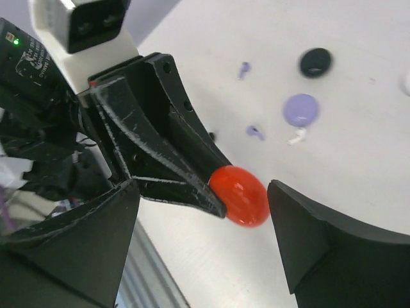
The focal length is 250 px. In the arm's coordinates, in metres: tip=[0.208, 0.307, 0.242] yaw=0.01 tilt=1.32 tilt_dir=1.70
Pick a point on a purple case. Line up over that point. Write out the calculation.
Purple case: at (302, 110)
Where the gripper would land: (222, 196)
Gap right in the image ≈ 0.058 m
Gap up in the image ≈ 0.160 m
Image right, in the arm's axes = (cos(yaw), sin(yaw)) = (cos(0.01), sin(0.01)) = (1.000, 0.010)
Image up, in the arm's axes = (-sin(yaw), cos(yaw)) = (-0.010, 1.000)
Move = gap right × image right + gap up × image up = 0.058 × (1.000, 0.010) + 0.160 × (-0.010, 1.000) = (0.056, 0.161) m
New position = tip + move = (0.208, 0.307) + (0.056, 0.161) = (0.264, 0.468) m
Length of the move = √(0.056² + 0.161²) = 0.170 m
Lined up already (within 0.02 m)? 0.170 ≥ 0.02, so no
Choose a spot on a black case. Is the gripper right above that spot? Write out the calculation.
Black case: at (315, 62)
Where the gripper would land: (222, 196)
Gap right in the image ≈ 0.088 m
Gap up in the image ≈ 0.235 m
Image right, in the arm's axes = (cos(yaw), sin(yaw)) = (cos(0.01), sin(0.01)) = (1.000, 0.010)
Image up, in the arm's axes = (-sin(yaw), cos(yaw)) = (-0.010, 1.000)
Move = gap right × image right + gap up × image up = 0.088 × (1.000, 0.010) + 0.235 × (-0.010, 1.000) = (0.086, 0.236) m
New position = tip + move = (0.208, 0.307) + (0.086, 0.236) = (0.294, 0.543) m
Length of the move = √(0.086² + 0.236²) = 0.251 m
Lined up (within 0.02 m)? 0.251 ≥ 0.02, so no
